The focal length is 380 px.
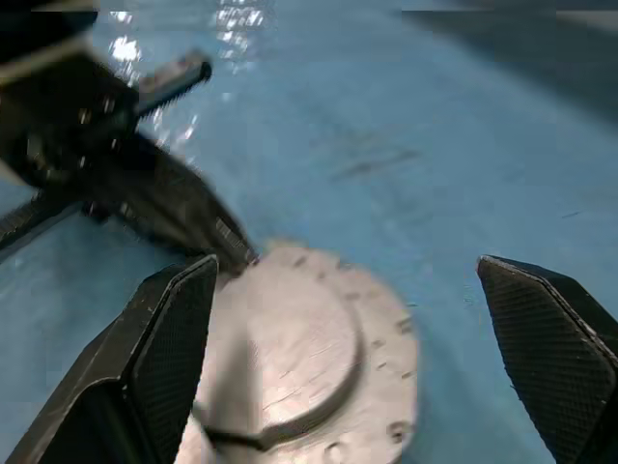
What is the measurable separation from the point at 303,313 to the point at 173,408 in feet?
0.17

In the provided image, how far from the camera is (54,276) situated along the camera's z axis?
0.589 feet

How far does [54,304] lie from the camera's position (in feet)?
0.56

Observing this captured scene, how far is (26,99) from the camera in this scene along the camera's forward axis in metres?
0.12

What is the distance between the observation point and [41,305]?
16.9 centimetres

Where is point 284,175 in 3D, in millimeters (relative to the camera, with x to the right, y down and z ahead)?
(-13, -36, 238)

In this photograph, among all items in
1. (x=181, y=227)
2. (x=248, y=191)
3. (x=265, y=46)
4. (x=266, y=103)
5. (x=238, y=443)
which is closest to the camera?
(x=238, y=443)

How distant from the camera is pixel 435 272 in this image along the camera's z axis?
18.6 cm

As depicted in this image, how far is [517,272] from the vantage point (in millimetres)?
84

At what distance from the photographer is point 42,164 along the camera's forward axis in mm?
130

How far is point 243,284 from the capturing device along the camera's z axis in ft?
0.42

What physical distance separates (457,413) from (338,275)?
2.60 inches

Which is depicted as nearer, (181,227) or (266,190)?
(181,227)

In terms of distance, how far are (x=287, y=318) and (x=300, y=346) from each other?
0.01 metres

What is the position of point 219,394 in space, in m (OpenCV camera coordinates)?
(-0.023, 0.044, 0.105)

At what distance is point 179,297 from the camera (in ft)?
0.25

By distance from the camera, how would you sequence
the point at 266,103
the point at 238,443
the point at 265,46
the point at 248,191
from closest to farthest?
the point at 238,443 → the point at 248,191 → the point at 266,103 → the point at 265,46

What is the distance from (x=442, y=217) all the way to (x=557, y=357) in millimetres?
152

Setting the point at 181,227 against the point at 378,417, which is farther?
the point at 181,227

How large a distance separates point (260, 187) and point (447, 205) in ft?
0.36

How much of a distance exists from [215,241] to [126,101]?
56mm

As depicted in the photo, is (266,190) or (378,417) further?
(266,190)

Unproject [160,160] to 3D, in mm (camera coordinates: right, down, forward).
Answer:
(-54, -28, 144)
